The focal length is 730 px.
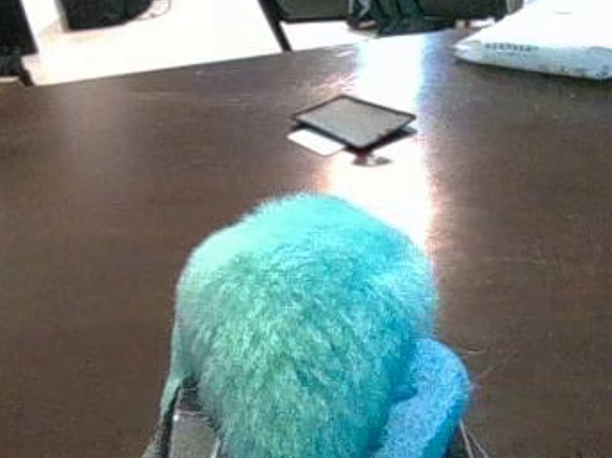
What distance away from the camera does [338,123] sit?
58.9cm

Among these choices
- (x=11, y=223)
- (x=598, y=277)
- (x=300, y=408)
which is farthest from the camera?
(x=11, y=223)

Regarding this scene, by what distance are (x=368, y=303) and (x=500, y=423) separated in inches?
10.41

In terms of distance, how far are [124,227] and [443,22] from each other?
2.567ft

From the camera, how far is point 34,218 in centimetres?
52.9

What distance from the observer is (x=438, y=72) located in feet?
2.153

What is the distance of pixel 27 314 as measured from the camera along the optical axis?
422mm

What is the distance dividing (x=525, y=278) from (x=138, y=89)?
1.545 ft

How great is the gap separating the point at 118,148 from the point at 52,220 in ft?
0.373

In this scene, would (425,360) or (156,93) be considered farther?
(156,93)

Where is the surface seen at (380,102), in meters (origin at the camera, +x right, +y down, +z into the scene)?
(0.059, -0.103, 0.622)

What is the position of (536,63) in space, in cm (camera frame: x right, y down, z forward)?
(18.1, -13.1, 61.9)

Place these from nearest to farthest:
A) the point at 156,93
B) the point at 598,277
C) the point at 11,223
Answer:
the point at 598,277
the point at 11,223
the point at 156,93

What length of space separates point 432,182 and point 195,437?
0.433m

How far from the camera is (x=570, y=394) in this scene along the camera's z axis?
32.7cm

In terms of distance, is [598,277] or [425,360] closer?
[425,360]

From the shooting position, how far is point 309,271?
7.9 centimetres

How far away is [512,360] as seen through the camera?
0.349 meters

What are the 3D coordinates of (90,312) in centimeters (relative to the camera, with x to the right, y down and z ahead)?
(-12.7, 4.9, 41.7)

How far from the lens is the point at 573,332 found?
1.188 feet

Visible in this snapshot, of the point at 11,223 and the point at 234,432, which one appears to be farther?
the point at 11,223

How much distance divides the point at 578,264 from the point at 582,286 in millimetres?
18

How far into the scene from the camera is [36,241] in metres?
0.500
